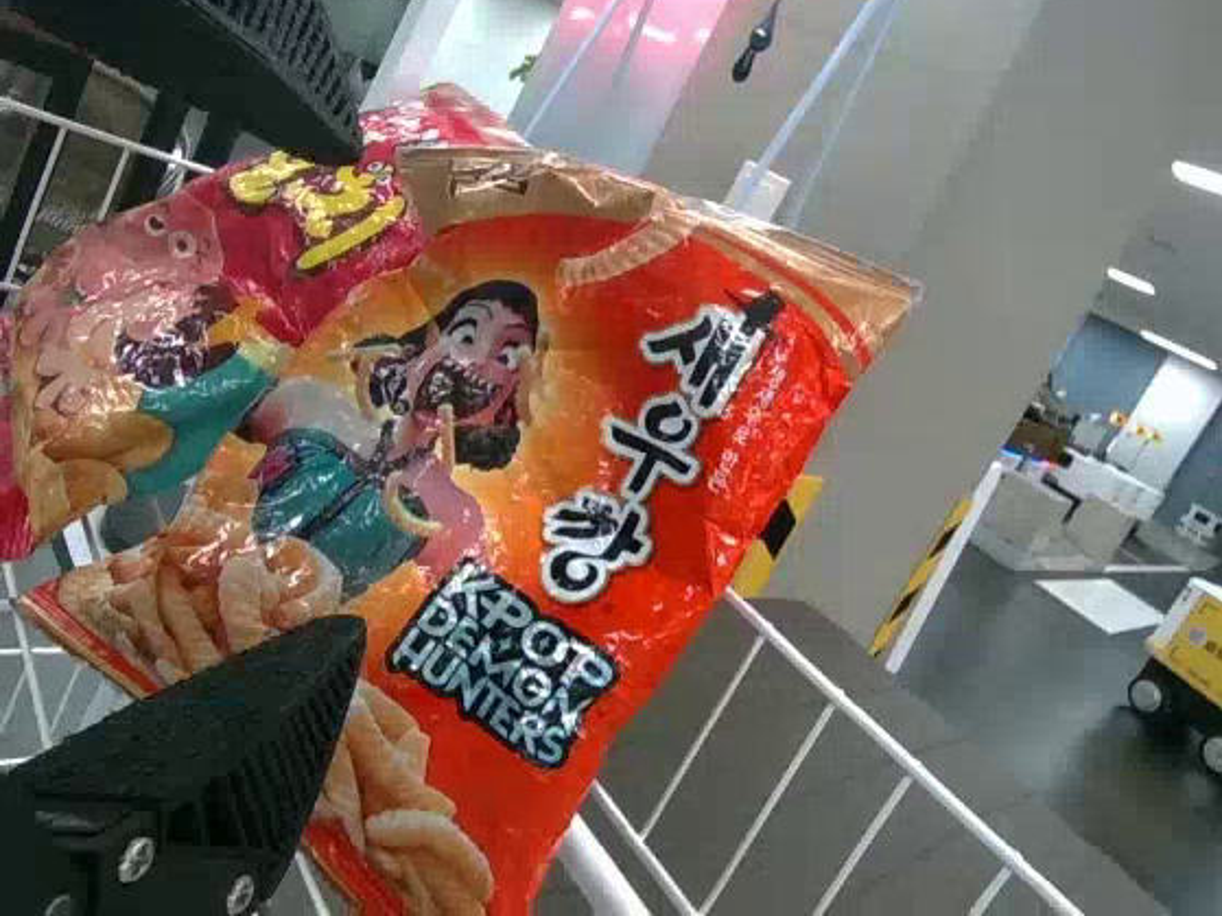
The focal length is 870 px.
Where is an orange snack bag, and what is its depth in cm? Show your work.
Pixel: (527, 451)
Endpoints: (282, 371), (691, 631)
Apparent span = sqrt((691 - 282)^2 + (631 - 371)^2) = 485 px
Physical span ≈ 13.9 cm
Depth = focal length * physical span / apparent span = 870 * 13.9 / 485 = 24.9 cm
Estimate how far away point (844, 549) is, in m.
1.67
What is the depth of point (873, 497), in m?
1.65
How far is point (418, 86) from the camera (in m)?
0.43
